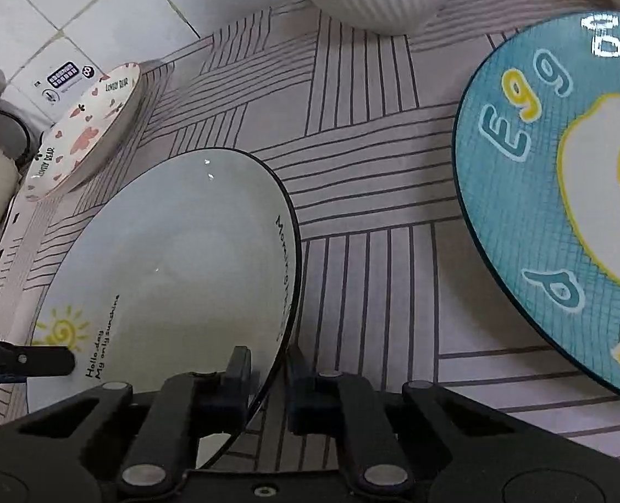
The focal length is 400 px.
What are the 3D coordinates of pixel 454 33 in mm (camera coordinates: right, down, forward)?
(105, -152, 246)

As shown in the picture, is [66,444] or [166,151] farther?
[166,151]

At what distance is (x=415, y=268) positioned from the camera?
0.584 feet

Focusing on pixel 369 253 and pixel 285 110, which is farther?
pixel 285 110

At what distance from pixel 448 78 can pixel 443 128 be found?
44mm

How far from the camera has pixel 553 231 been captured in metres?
0.144

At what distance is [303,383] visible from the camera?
100 mm

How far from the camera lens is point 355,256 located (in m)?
0.195

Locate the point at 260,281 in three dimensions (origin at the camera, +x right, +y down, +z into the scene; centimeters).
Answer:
(-2.2, 1.3, 18.1)

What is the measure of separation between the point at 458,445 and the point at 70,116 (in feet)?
1.876

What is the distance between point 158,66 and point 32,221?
0.822ft

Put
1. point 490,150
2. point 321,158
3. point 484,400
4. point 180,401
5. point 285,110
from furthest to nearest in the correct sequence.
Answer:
point 285,110
point 321,158
point 490,150
point 484,400
point 180,401

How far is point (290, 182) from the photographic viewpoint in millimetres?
240

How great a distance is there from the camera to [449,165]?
0.197 metres

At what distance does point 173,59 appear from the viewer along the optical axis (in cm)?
43.8

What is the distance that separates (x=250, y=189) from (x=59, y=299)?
148mm

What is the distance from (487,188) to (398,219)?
0.177 feet

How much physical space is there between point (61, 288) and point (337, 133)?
0.653 feet

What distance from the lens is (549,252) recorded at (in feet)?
0.450

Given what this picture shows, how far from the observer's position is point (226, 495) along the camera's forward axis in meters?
0.052

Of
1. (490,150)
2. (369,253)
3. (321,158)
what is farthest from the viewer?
(321,158)

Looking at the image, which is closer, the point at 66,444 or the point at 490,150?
the point at 66,444

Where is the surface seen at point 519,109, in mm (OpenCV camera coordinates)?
(102, -68, 170)
